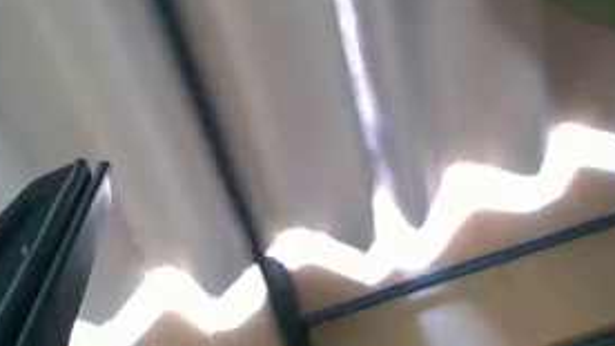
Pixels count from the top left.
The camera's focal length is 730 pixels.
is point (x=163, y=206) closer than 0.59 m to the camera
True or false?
False

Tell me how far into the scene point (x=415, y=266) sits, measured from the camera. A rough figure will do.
0.96 m

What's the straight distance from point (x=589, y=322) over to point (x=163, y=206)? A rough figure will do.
0.53 m

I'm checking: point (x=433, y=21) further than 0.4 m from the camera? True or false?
True

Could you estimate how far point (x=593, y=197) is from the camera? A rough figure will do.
0.98 m

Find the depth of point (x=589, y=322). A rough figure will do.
0.87 m

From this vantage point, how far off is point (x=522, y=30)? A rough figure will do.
0.85 m

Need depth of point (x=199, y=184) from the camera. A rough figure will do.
0.85 m

